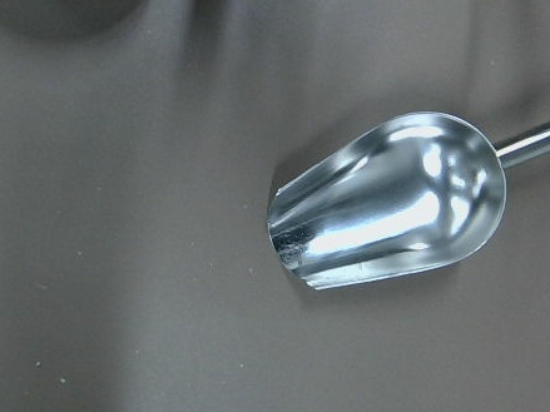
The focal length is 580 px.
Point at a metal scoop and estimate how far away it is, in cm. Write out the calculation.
Pixel: (409, 199)
Edges: (432, 113), (461, 258)
Apparent size = sqrt((461 - 432)^2 + (258 - 113)^2) = 148 px
Real size ≈ 9.2 cm
Distance = focal length * real size / apparent size = 580 * 9.2 / 148 = 36.1 cm
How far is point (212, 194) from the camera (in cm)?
39.1
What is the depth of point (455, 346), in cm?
39.6
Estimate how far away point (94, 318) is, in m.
0.381
